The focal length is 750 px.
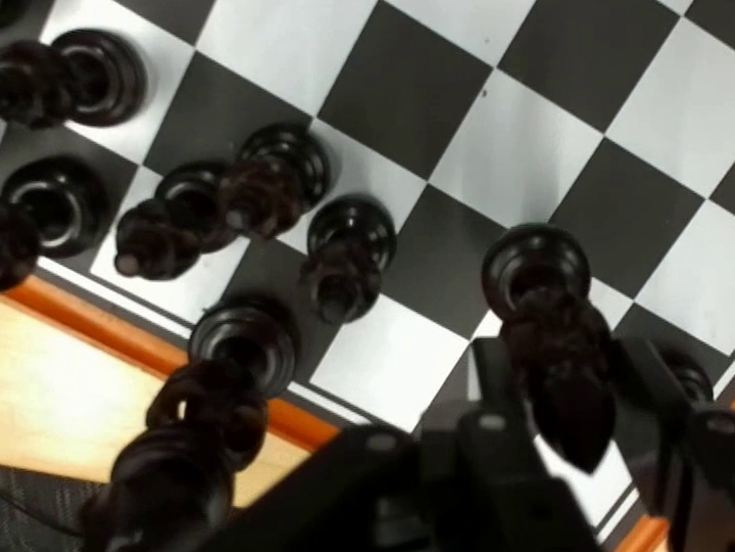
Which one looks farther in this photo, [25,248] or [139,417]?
[139,417]

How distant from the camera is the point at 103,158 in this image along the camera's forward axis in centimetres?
24.0

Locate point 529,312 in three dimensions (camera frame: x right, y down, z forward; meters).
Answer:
(0.038, 0.009, 0.175)

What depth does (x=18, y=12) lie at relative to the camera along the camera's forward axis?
9.03 inches

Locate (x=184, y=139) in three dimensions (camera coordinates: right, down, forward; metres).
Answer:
(-0.055, -0.042, 0.237)

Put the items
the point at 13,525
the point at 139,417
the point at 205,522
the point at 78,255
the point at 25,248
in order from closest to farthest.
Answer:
1. the point at 205,522
2. the point at 25,248
3. the point at 78,255
4. the point at 139,417
5. the point at 13,525

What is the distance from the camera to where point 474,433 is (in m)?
0.12

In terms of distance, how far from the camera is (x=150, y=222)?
19.0 cm

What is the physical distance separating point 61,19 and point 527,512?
0.20 m

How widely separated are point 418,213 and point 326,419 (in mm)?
80

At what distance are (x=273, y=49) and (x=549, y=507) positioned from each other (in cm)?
17.2

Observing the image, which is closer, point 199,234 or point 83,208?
point 199,234

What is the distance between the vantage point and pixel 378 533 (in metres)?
0.11

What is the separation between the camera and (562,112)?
22.7cm

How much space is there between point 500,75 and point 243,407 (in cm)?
12.2

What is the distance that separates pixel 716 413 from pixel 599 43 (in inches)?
5.21

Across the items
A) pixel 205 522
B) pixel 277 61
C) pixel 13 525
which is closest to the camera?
pixel 205 522

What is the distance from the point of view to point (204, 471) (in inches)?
6.71

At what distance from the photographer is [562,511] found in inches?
3.68

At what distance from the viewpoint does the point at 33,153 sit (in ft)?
0.79

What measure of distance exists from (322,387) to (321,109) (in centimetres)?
9.3

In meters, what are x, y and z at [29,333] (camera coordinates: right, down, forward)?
(-0.120, 0.021, 0.277)

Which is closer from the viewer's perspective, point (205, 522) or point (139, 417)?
point (205, 522)
